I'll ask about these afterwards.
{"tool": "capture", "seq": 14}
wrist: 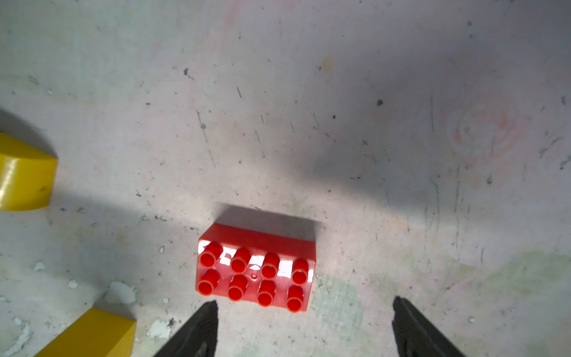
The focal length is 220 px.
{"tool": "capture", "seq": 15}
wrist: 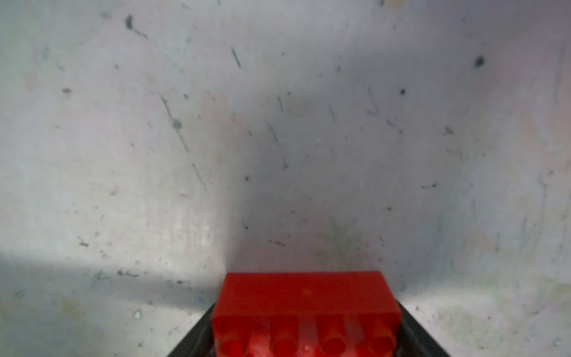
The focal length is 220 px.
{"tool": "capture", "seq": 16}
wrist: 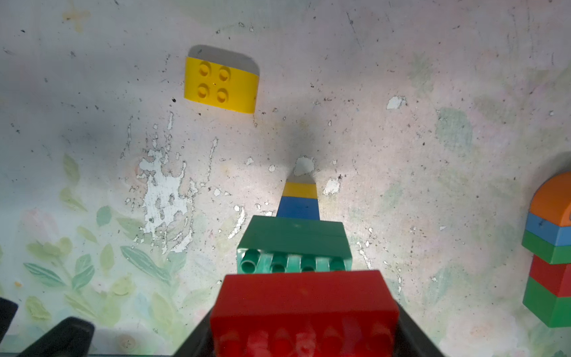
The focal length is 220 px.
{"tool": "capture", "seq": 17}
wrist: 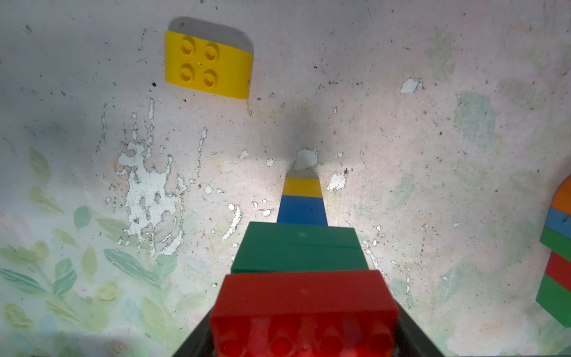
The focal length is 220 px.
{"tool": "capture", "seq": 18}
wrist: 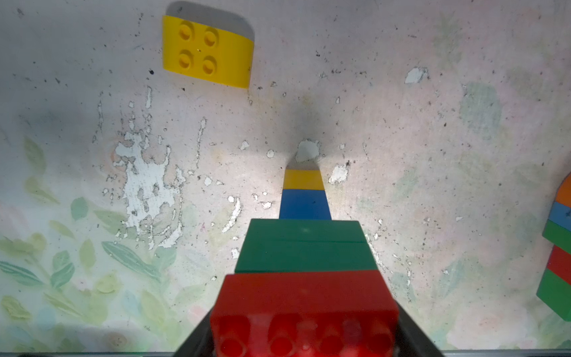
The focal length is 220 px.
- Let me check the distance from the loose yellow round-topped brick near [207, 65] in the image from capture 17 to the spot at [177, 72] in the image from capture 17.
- 0.024 metres
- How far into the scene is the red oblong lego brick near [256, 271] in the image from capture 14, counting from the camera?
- 0.123 metres
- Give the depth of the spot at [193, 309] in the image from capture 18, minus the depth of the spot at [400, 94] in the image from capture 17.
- 0.090 metres
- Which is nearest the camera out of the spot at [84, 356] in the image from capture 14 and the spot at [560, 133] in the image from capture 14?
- The spot at [560, 133] in the image from capture 14
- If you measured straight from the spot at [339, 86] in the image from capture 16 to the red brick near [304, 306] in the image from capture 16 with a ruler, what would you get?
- 0.187 metres
